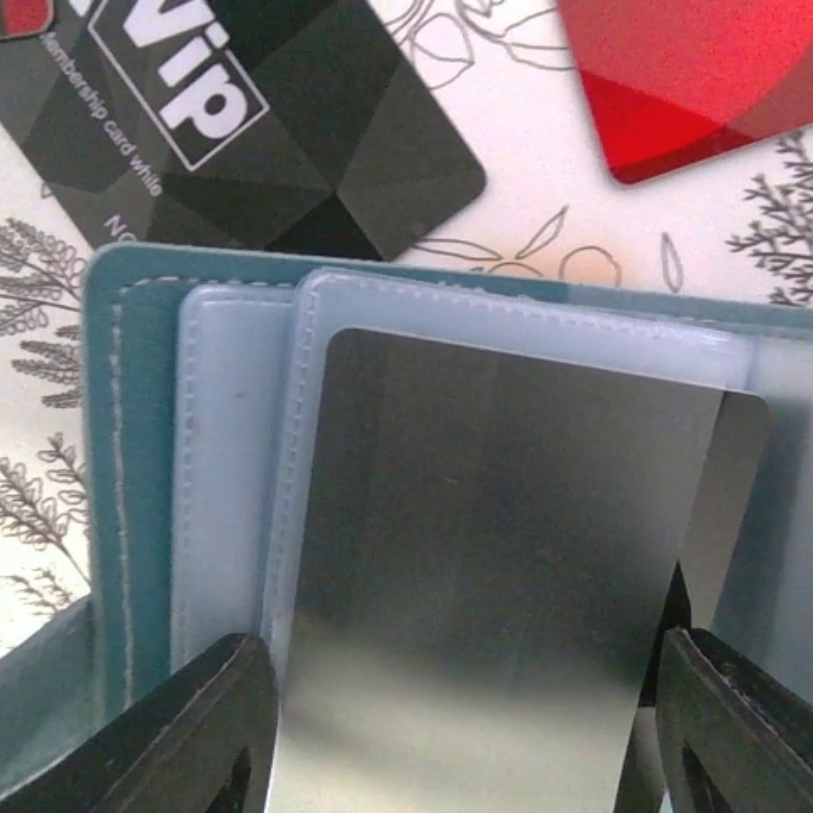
**Question:** Which way, right or left in the camera's view, would the black Vip card at column 231, row 126 move if kicked on the side turned toward the red card at column 708, row 75?
**Answer:** left

**Question:** Ignoring the half of the frame that the red card at column 708, row 75 is missing from, which half remains to look at, right or left?
**Answer:** right

**Question:** To slide the black Vip card at column 231, row 126 to the nearest side edge of the photo, which way should it move, left or right?
**Answer:** left

